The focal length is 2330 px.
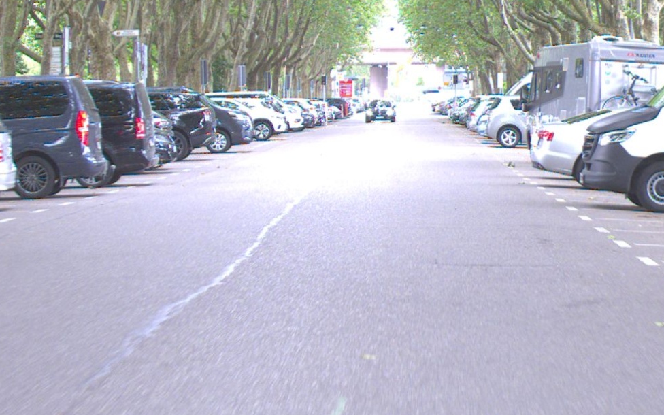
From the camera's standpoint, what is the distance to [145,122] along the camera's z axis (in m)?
41.4

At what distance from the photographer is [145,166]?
137 ft

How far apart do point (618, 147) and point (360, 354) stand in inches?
722

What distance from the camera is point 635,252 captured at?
2188 centimetres

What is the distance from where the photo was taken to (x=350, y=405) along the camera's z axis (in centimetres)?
1129

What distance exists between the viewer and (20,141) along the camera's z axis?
31632 mm

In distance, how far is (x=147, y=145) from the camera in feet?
136

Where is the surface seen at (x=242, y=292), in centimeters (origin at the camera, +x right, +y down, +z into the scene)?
(-66, 62, 1724)

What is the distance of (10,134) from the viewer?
3147cm

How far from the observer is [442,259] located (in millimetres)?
20411

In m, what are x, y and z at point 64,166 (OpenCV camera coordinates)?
(-4.15, -0.64, 36.40)

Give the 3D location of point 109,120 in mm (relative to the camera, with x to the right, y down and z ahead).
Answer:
(-3466, -1340, 36427)

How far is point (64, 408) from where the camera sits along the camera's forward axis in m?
11.3
